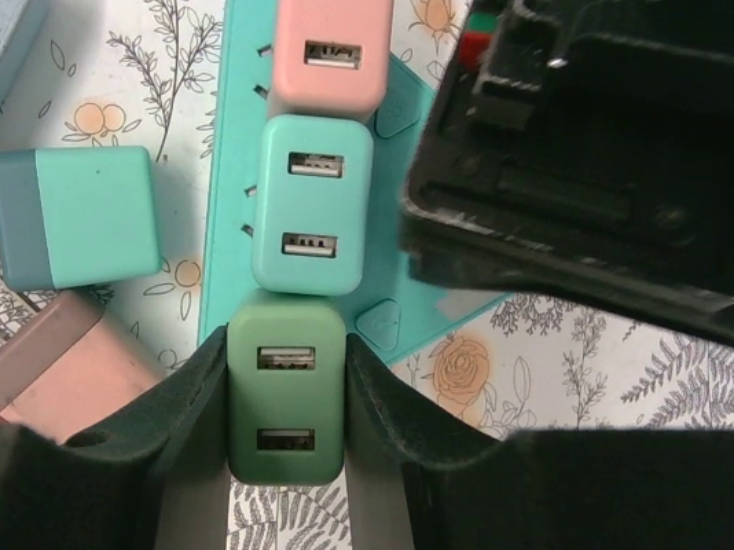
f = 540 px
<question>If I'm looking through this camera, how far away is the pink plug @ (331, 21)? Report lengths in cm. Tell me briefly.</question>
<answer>From the lens, the pink plug @ (331, 21) is about 11.3 centimeters away.</answer>
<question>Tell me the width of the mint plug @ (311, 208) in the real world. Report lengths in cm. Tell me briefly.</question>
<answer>In reality, the mint plug @ (311, 208) is 2.4 centimeters wide.</answer>
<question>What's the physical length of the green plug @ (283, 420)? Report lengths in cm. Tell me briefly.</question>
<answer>Taking its longest dimension, the green plug @ (283, 420) measures about 4.0 centimeters.</answer>
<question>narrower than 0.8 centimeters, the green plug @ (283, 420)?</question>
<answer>Nope.</answer>
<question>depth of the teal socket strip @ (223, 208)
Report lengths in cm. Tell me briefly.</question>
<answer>From where the picture was taken, the teal socket strip @ (223, 208) is about 14.9 centimeters away.</answer>
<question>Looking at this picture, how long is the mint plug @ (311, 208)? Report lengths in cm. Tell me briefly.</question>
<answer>Lengthwise, the mint plug @ (311, 208) comes in at around 3.7 centimeters.</answer>
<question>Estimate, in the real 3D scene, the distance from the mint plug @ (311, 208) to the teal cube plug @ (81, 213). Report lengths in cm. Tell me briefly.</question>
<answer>The mint plug @ (311, 208) and the teal cube plug @ (81, 213) sit about 7.8 centimeters from each other.</answer>
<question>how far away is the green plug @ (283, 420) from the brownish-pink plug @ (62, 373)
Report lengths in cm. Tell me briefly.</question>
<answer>Measured in 3D, the distance from the brownish-pink plug @ (62, 373) to the green plug @ (283, 420) is 8.4 centimeters.</answer>
